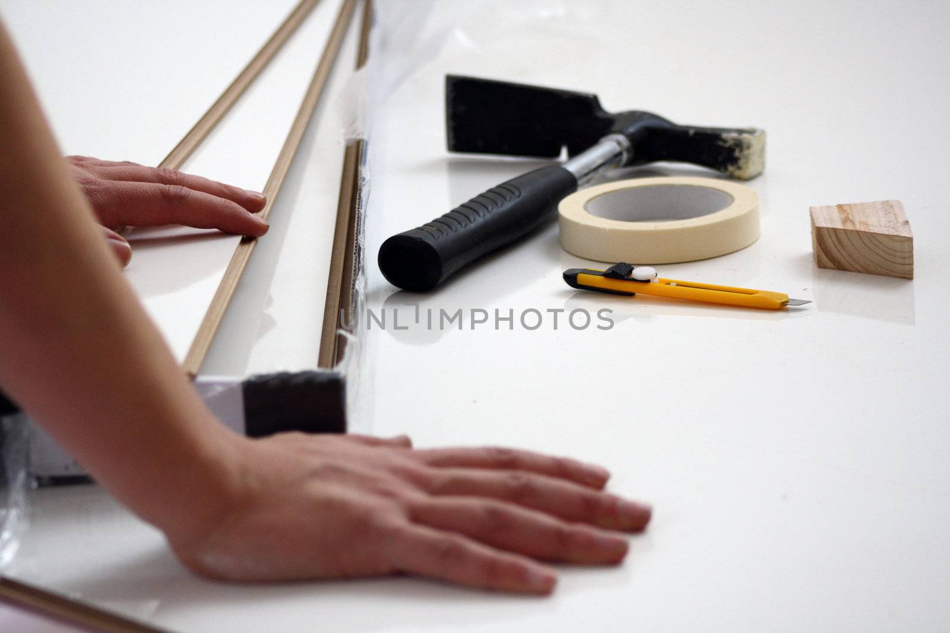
how far between the roll of masking tape near (658,219) and the wooden block near (864,238)
About 13.1 cm.

how far between the black rubber hammer grip near (474,228) and the yellow utility knife near (673,286)
About 10.8 cm.

how far between the surface at (917,465) and the surface at (178,462)
About 28.4 cm.

how far between the surface at (126,343) and the surface at (702,448)
About 23.3 cm.

the camera and the black rubber hammer grip more than 100 cm apart?
No.

closest to cam between the roll of masking tape and the surface at (702,448)?
The surface at (702,448).

How far away does the surface at (917,465) sit from the point where this was shot?
About 53.6 cm.

I'd like to know which is nearer the camera: the surface at (126,343) or the wooden block.
The surface at (126,343).

